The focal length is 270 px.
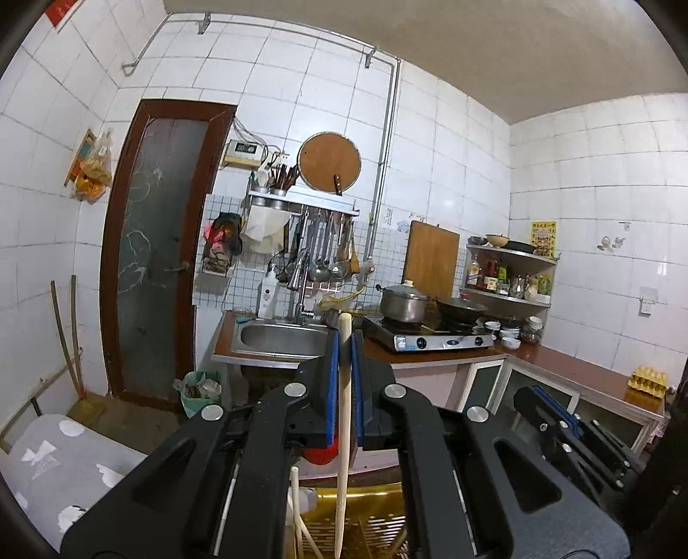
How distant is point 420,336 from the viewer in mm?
1155

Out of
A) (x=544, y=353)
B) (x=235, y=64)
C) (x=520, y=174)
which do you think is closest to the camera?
(x=235, y=64)

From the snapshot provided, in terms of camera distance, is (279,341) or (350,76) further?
(350,76)

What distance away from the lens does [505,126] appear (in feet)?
6.354

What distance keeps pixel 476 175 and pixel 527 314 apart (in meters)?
1.175

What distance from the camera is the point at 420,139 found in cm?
160.9

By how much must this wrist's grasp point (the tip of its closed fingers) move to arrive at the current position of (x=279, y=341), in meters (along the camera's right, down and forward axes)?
(-0.266, 0.245, 0.923)

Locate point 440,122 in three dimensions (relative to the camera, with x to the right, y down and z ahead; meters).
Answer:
(0.714, -1.126, 1.658)

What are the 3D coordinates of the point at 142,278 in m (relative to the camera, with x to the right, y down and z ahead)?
(-1.107, 0.025, 1.156)

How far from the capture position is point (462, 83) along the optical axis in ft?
5.245

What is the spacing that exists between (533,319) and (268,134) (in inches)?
83.88

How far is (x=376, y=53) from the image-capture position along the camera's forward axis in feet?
4.637

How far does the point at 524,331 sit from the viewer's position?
159.5 cm

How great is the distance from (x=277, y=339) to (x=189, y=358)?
2.169 feet

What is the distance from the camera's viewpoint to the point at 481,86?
1553 millimetres

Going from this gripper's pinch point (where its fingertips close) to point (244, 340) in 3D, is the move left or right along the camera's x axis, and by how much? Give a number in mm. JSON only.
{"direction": "left", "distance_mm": 392}

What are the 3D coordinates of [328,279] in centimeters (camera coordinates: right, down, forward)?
(-8.4, 2.8, 140.6)

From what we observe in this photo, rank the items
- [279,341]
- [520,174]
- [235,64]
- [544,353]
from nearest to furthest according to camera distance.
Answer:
[279,341] → [235,64] → [544,353] → [520,174]

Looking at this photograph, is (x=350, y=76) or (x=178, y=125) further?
(x=350, y=76)

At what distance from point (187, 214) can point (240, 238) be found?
1.164 ft

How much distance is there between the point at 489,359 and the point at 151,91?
2519 millimetres

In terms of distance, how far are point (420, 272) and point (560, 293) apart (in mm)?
1122

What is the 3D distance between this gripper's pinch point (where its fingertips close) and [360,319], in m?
1.341

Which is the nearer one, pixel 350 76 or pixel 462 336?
pixel 462 336

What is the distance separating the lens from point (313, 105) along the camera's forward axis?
1.343 m

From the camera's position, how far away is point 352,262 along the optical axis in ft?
4.783

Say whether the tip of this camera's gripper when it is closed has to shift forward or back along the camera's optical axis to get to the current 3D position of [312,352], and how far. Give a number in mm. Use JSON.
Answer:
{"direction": "forward", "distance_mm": 870}
